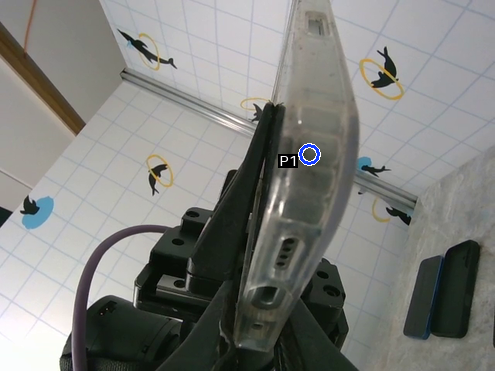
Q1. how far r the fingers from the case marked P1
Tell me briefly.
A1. The case marked P1 sits 62mm from the gripper's fingertips.

